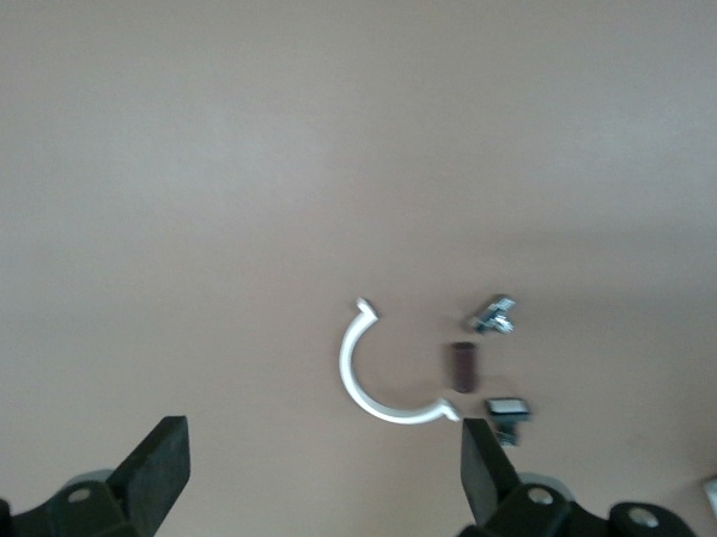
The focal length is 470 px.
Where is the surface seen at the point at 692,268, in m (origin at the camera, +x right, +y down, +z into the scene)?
(0.421, 0.000, 0.583)

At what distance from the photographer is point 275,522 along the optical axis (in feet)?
2.208

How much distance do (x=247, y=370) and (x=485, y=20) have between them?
1.767 ft

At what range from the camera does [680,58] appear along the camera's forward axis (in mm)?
545

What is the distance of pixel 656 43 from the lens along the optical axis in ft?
1.783

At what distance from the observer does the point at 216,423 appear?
65.4 cm

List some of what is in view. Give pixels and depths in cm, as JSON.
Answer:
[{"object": "white C-shaped clip", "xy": [363, 394], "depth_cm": 62.7}]

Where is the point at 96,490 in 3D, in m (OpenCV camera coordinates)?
(-0.064, 0.054, 0.111)

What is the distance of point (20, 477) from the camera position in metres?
0.685

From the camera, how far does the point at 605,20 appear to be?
54.3 cm

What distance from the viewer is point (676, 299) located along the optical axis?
59.0cm

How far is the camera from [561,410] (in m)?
0.622

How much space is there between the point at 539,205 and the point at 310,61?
1.099ft

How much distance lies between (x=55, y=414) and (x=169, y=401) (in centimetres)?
17.5

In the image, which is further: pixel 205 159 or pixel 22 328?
pixel 22 328

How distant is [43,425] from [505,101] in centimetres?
78.1

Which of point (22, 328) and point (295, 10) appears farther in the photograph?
point (22, 328)

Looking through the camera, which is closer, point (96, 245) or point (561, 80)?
point (561, 80)
